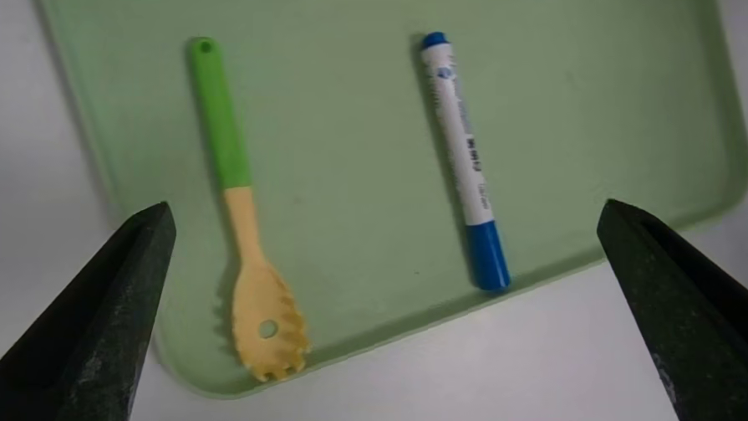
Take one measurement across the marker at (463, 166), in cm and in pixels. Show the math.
Physical span ≈ 14.5 cm
Edges: (430, 34), (495, 290)
Apparent span = √((495 − 430)² + (290 − 34)²) = 264 px
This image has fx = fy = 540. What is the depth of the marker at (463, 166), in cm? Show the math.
Distance from the camera = focal length × physical span ÷ apparent span = 540 × 14.5 ÷ 264 = 29.7 cm
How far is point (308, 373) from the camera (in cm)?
29.4
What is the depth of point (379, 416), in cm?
30.3
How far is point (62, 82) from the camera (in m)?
0.26
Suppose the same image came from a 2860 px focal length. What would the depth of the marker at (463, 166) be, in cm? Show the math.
Distance from the camera = focal length × physical span ÷ apparent span = 2860 × 14.5 ÷ 264 = 157.1 cm
